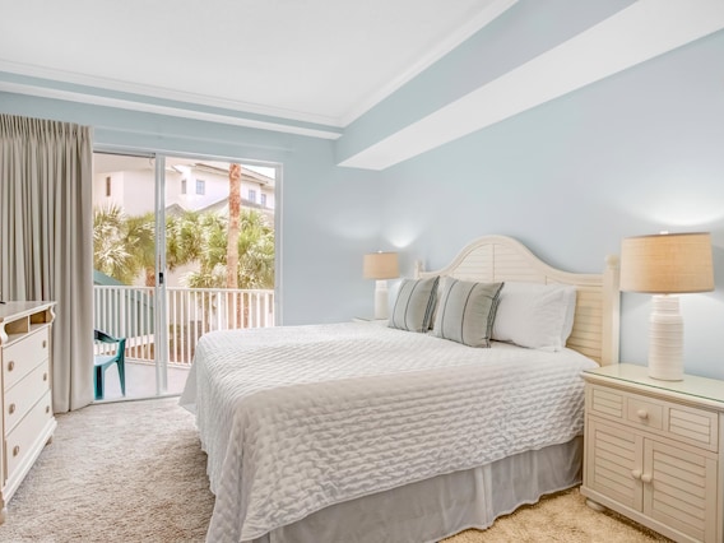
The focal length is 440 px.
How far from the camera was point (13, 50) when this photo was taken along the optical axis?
9.74 ft

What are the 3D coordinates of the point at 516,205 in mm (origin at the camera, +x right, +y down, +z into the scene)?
(1126, -477, 3181)

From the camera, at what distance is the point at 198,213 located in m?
4.60

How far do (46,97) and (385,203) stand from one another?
316cm

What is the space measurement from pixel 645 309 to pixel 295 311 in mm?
3054

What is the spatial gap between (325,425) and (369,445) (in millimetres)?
209

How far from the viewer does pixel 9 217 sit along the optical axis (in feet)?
10.8

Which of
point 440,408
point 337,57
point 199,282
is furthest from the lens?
point 199,282

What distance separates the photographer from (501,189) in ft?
10.8

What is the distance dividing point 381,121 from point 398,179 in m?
0.95

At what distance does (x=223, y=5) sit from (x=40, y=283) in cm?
254

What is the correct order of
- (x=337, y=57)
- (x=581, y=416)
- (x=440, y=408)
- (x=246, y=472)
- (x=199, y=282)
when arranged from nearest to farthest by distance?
(x=246, y=472), (x=440, y=408), (x=581, y=416), (x=337, y=57), (x=199, y=282)

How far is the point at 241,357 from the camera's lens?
88.4 inches

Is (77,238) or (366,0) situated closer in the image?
(366,0)

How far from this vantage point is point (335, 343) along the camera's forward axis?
105 inches

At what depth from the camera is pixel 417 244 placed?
14.1 feet

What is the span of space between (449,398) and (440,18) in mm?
2153

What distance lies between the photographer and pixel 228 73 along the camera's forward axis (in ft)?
10.9

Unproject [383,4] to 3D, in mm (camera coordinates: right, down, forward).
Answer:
(117, -1490, 2436)

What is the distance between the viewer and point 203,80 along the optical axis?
346 cm

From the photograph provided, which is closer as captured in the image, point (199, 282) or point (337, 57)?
point (337, 57)

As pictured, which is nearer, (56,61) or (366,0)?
(366,0)

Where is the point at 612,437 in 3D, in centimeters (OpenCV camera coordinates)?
(117, 78, 204)
